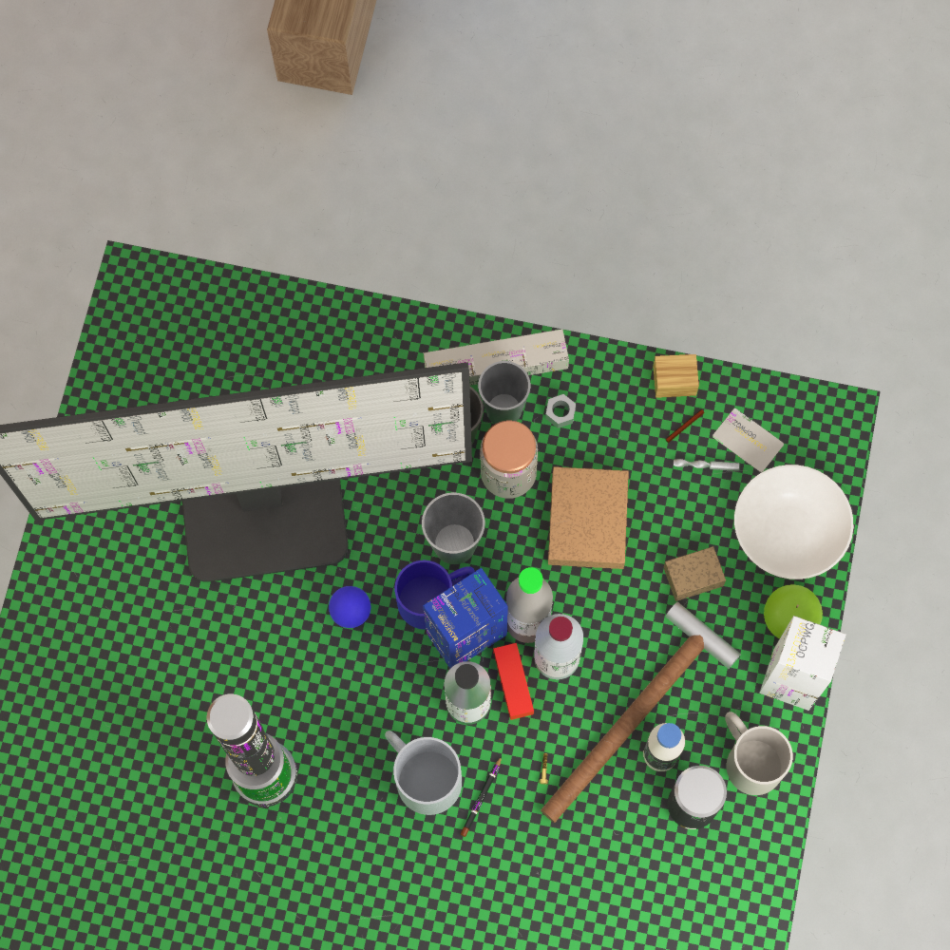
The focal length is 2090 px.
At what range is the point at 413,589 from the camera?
2848mm

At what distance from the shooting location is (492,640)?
9.207 ft

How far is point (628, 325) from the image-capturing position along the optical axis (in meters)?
3.865

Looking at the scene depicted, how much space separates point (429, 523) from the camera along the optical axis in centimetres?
281.2

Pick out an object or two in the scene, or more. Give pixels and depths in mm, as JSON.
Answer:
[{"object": "box", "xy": [803, 663], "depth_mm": 2619}]

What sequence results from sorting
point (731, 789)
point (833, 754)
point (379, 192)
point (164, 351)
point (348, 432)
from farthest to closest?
point (379, 192)
point (833, 754)
point (164, 351)
point (731, 789)
point (348, 432)

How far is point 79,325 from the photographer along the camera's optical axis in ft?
12.712

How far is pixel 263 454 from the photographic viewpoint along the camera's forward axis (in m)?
2.623

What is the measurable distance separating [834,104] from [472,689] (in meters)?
1.800

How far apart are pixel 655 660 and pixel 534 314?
3.919ft

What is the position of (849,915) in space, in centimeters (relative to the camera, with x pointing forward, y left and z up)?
(354.4, -63.6, -74.7)

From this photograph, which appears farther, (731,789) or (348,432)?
(731,789)

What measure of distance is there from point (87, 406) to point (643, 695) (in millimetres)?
876

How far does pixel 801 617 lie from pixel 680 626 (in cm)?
16.3

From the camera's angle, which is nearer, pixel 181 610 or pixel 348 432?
pixel 348 432

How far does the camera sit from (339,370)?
9.670 ft

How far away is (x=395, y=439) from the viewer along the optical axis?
263.8 centimetres

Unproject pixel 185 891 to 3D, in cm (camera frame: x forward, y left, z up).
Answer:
(273.4, 37.9, -54.5)
